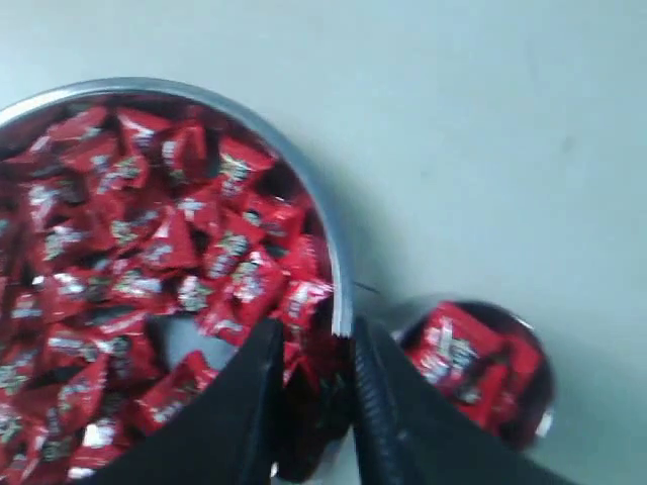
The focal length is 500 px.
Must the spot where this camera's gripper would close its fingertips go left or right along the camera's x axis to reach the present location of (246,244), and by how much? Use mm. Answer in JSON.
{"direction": "left", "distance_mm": 39}

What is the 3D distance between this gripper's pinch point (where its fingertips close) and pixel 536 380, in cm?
11.6

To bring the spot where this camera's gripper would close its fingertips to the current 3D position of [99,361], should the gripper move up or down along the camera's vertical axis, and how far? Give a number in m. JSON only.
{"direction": "down", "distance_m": 0.035}

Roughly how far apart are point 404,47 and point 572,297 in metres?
0.170

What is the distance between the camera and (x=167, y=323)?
263 millimetres

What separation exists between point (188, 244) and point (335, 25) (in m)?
0.156

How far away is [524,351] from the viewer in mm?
193

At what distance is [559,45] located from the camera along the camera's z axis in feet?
0.976

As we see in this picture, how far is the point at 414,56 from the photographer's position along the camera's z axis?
29.6cm

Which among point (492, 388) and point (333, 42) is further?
point (333, 42)

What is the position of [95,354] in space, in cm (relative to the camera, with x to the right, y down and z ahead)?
(-11.1, 6.5, 24.7)

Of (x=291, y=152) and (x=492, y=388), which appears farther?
(x=291, y=152)

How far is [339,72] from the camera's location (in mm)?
295

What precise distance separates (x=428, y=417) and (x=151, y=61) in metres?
0.278

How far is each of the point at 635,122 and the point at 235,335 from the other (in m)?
0.254

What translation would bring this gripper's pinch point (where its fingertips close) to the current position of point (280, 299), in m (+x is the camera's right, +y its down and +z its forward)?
(-0.020, 0.007, 0.128)

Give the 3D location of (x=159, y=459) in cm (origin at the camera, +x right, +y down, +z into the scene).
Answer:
(-2.1, 3.0, 6.4)

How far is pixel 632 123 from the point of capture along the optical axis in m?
0.289

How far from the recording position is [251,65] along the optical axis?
0.969ft

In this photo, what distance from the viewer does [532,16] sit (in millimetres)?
301

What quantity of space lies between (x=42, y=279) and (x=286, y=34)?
19.0 cm

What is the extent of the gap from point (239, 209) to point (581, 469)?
22.2cm

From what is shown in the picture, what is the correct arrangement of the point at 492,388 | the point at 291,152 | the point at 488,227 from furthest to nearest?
the point at 488,227
the point at 291,152
the point at 492,388

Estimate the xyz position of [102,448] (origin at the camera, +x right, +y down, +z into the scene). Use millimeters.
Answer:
(-103, 107, 237)

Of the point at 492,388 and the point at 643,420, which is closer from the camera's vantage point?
the point at 492,388

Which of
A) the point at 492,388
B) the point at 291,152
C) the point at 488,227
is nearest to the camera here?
the point at 492,388

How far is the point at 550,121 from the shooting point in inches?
11.40
